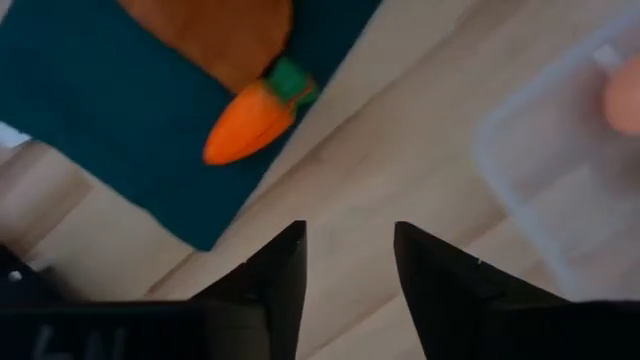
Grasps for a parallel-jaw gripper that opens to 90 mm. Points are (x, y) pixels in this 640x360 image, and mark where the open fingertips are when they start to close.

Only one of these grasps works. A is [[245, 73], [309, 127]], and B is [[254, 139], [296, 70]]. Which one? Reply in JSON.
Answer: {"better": "A", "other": "too_narrow"}

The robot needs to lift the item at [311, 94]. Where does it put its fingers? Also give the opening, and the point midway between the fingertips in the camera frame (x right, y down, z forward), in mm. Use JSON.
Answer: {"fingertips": [[233, 87], [287, 149]], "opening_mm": 60, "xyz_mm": [-46, -48, 240]}

